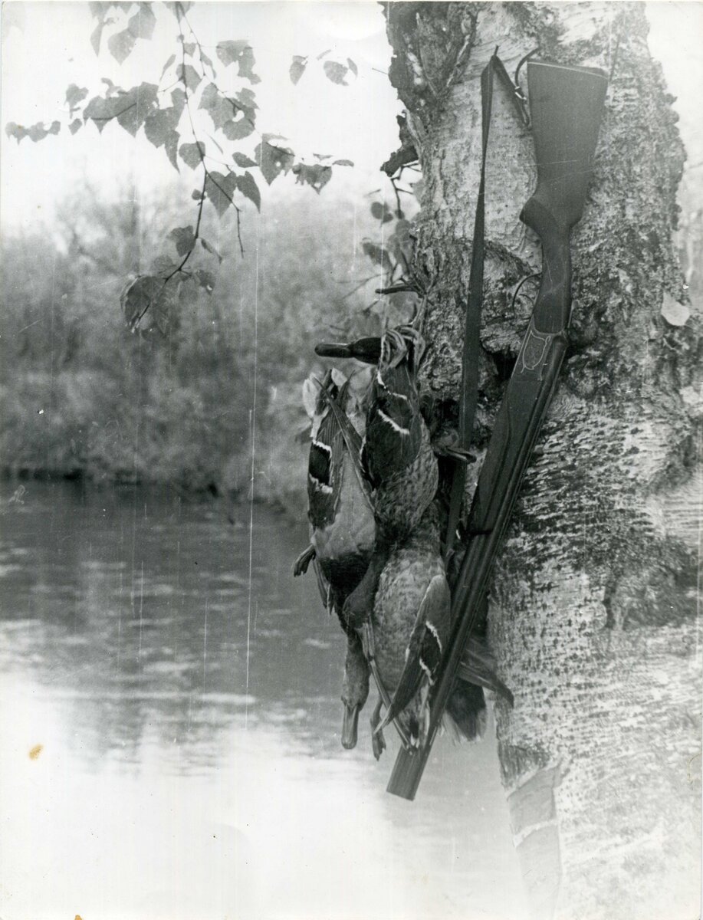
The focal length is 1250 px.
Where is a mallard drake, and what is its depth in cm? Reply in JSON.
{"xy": [340, 523], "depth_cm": 188.3}
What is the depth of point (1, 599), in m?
2.009
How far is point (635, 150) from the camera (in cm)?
184.5
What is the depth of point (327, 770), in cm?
194.7
